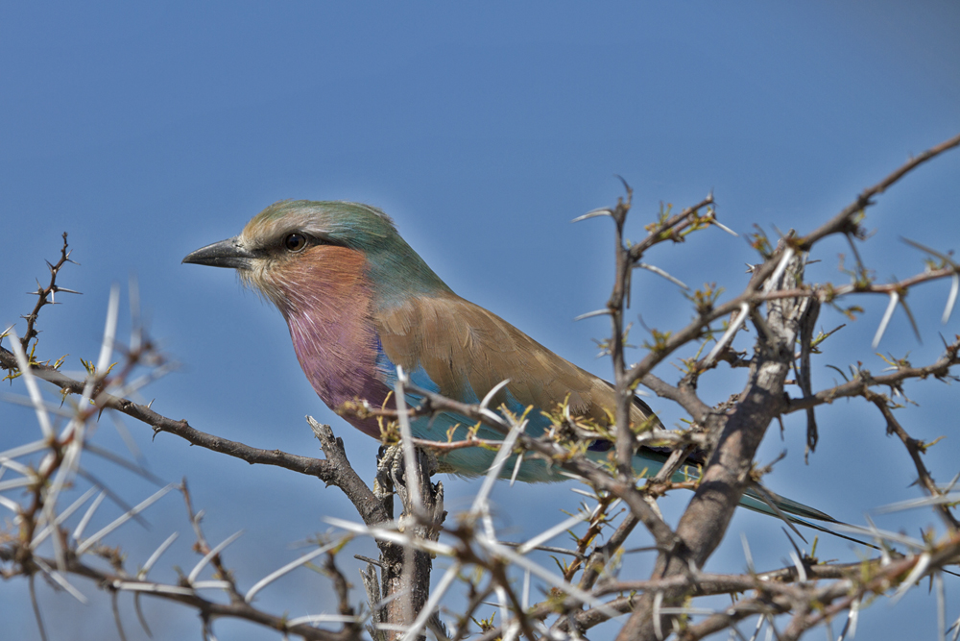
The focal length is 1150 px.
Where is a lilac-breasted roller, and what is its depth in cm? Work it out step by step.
Pixel: (409, 330)
Endpoints: (231, 238), (827, 517)
Apparent span = √((827 - 231)² + (517 - 238)²) = 658 px
True span ≈ 24.0 cm
Distance = focal length × true span / apparent span = 1150 × 24.0 / 658 = 41.9 cm
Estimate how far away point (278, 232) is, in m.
0.440
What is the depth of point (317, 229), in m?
0.436
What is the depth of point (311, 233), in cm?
43.7
